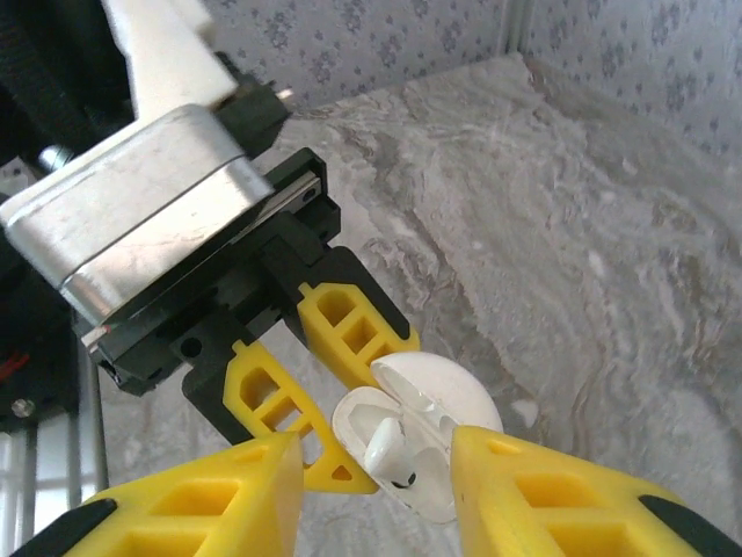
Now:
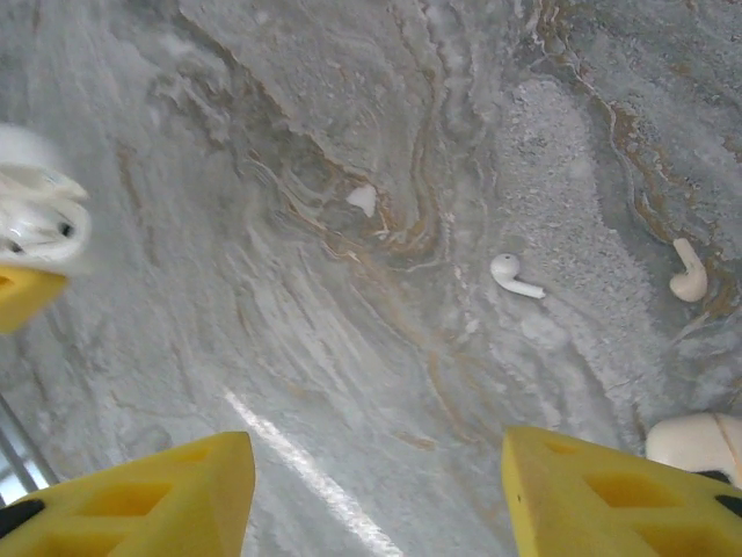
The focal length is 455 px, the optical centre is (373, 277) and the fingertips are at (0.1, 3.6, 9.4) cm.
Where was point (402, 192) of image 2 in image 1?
[562, 421]
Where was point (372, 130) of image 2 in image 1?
[546, 363]
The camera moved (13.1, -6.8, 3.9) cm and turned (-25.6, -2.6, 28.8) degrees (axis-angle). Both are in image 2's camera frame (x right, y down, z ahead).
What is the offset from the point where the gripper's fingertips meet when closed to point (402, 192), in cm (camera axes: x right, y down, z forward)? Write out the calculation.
Same point in image 1: (562, 421)
Lens distortion: small
Without the rotation = (562, 421) rotated by (25.6, 2.6, -28.8) degrees = (584, 105)
Parallax in x = 584 - 402 = 182 px
Pixels from centre = 584 - 373 = 211 px
Depth = (focal length × move right - pixels from centre × move ahead) / parallax = (455 × 13.1 - 211 × 3.9) / 182 = (5960.5 - 822.9) / 182 = 5137.6 / 182 = 28.2 cm
Right of the camera = (x - centre x) × depth / focal length = (402 - 373) × 28.2 / 455 = 1.8 cm
Down from the camera = (y - centre y) × depth / focal length = (192 - 277) × 28.2 / 455 = -5.3 cm
Offset = (right, down, depth) - fingertips = (1.8, -5.3, 28.2) - (0.1, 3.6, 9.4) = (1.7, -8.9, 18.8) cm
Between the fingers? no
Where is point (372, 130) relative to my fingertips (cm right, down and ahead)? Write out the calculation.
Same point in image 1: (546, 363)
Lens distortion: small
Without the rotation = (546, 363) rotated by (25.6, 2.6, -28.8) degrees = (549, 55)
Parallax in x = 549 - 372 = 177 px
Pixels from centre = 549 - 373 = 176 px
Depth = (focal length × move right - pixels from centre × move ahead) / parallax = (455 × 13.1 - 176 × 3.9) / 177 = (5960.5 - 686.4) / 177 = 5274.1 / 177 = 29.8 cm
Right of the camera = (x - centre x) × depth / focal length = (372 - 373) × 29.8 / 455 = -0.1 cm
Down from the camera = (y - centre y) × depth / focal length = (130 - 277) × 29.8 / 455 = -9.6 cm
Offset = (right, down, depth) - fingertips = (-0.1, -9.6, 29.8) - (0.1, 3.6, 9.4) = (-0.2, -13.2, 20.4) cm
Between the fingers? no
